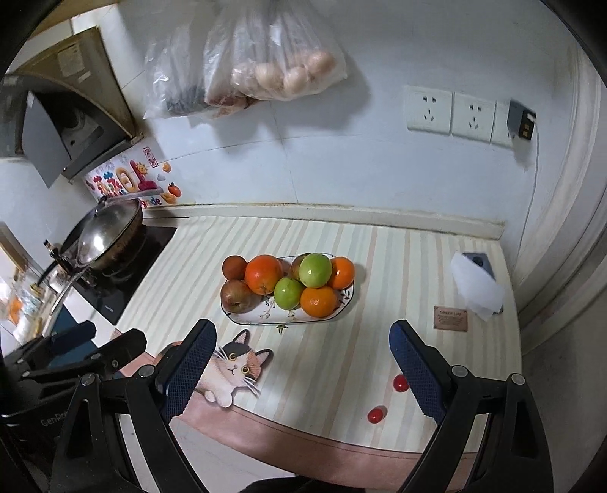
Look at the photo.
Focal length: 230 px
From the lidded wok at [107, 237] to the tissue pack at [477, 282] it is 37.2in.
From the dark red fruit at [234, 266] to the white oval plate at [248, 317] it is 4.2in.
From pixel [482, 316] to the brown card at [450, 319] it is 2.9in.
